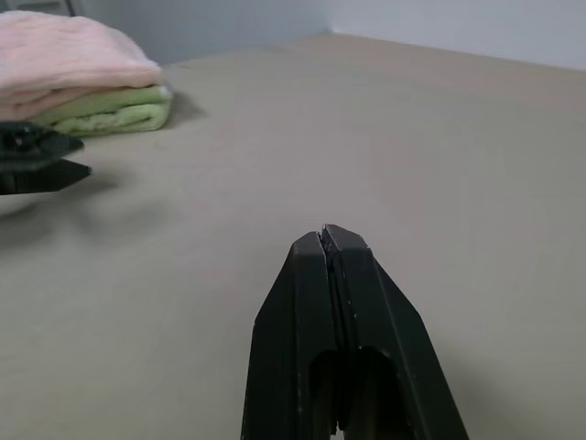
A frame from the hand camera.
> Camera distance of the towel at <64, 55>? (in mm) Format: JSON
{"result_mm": 366}
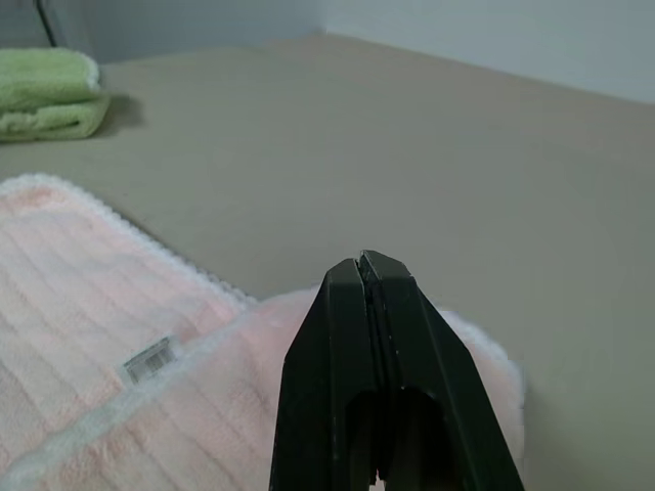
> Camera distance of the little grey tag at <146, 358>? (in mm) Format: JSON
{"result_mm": 174}
